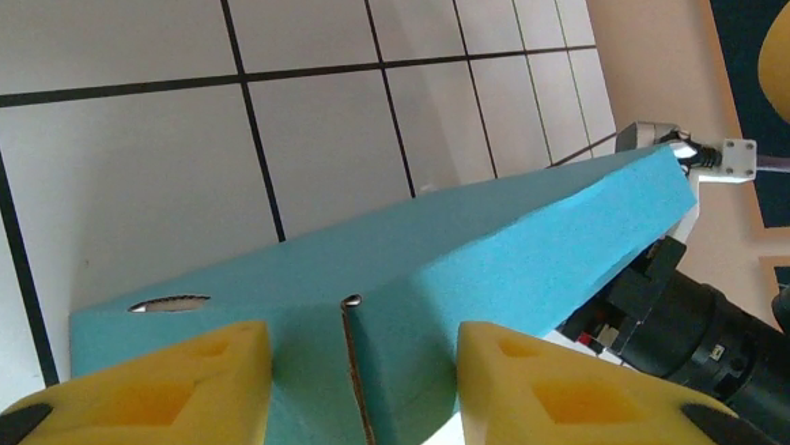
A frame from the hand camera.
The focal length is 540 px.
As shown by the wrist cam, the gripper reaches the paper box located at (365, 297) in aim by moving up.
